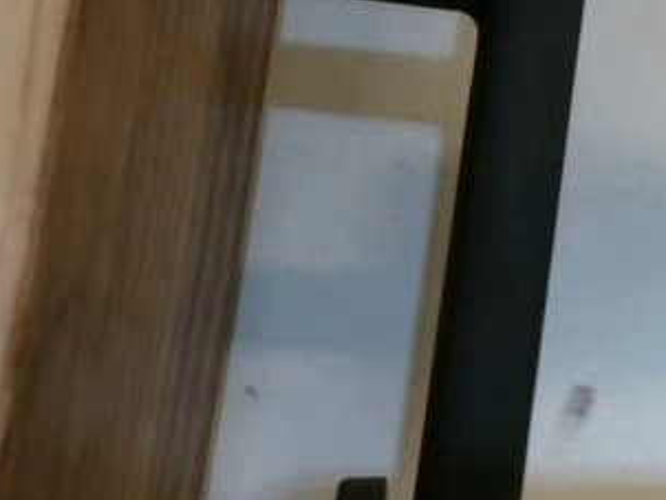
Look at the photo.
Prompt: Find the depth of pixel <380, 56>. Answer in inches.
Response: 10.5 inches

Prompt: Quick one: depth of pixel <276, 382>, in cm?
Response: 25.8 centimetres

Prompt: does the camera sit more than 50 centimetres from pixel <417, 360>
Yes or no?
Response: no

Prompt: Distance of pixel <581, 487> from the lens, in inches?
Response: 9.7 inches

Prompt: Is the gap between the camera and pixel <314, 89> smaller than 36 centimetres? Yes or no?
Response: yes

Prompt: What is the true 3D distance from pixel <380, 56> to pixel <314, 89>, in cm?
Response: 1.5 centimetres

